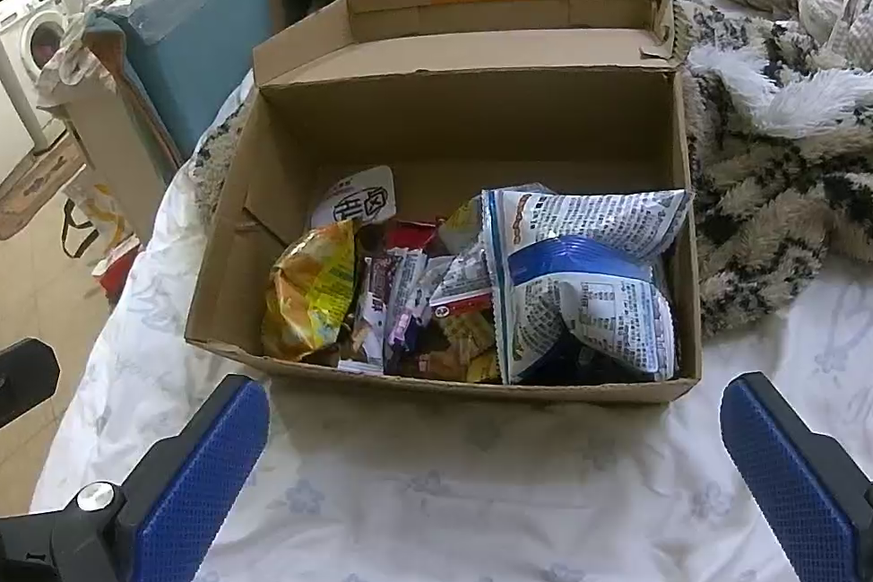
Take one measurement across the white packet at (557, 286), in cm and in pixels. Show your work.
Real size ≈ 8.9 cm
Edges: (493, 286), (661, 286)
Apparent size = 661 - 493 = 168 px
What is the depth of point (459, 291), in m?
0.308
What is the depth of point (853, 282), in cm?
32.9
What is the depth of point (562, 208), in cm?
26.7
